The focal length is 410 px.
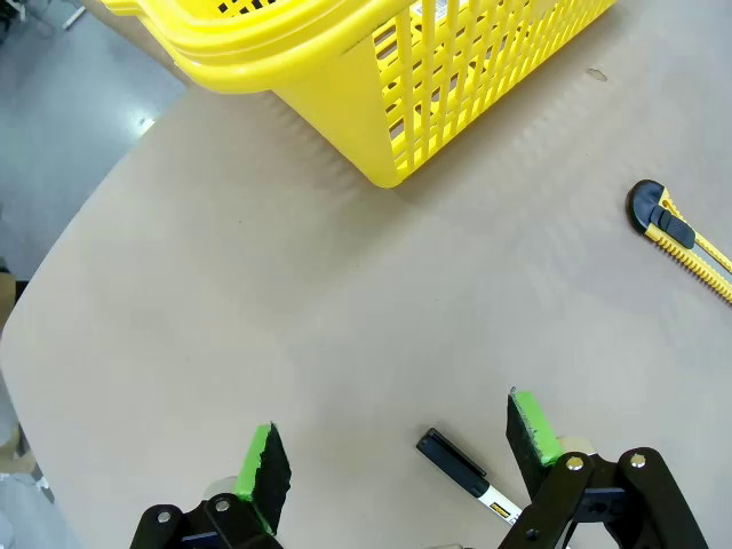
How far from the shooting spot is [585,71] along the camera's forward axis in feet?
0.808

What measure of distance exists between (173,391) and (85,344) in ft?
0.351

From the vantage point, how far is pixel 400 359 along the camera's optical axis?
244mm

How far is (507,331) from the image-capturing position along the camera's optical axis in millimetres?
234

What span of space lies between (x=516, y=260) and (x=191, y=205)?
232 mm

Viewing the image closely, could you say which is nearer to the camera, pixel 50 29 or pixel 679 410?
pixel 679 410

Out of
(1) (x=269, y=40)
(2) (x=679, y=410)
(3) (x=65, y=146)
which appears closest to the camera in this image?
(1) (x=269, y=40)

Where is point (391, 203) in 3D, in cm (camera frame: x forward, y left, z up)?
(26.0, -1.7, 4.8)

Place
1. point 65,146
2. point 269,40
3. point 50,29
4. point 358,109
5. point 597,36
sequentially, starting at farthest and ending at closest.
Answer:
point 50,29 > point 65,146 > point 597,36 > point 358,109 > point 269,40

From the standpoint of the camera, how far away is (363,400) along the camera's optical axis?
245mm

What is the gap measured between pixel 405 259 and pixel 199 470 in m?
0.208

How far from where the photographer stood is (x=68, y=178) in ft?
4.954

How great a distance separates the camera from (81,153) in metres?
1.515

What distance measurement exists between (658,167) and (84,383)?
47.9 cm

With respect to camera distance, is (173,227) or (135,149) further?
(135,149)

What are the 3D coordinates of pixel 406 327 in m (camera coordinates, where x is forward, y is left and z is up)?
(0.246, -0.025, -0.030)

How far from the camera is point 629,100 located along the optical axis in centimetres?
23.7

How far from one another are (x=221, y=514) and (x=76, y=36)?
2.837 meters

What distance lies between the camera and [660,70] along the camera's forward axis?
234 millimetres

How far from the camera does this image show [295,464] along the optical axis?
0.247 metres

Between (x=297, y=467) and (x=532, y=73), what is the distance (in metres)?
0.314

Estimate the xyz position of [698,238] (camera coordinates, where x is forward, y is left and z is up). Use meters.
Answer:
(0.209, -0.219, 0.026)

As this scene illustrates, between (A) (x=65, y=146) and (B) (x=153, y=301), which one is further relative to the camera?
(A) (x=65, y=146)
